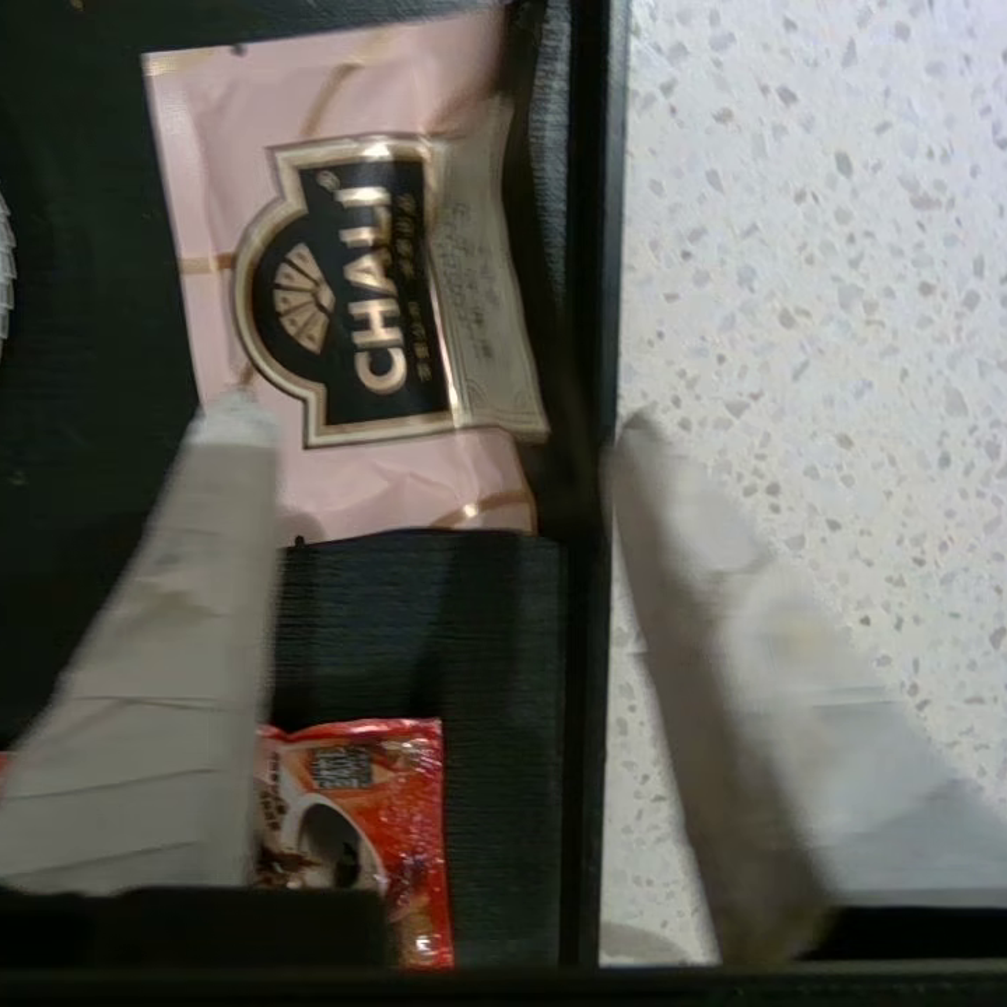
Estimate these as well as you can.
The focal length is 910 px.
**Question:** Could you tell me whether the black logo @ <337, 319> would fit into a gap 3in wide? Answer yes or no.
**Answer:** yes

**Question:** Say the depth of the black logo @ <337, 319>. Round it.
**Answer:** 16cm

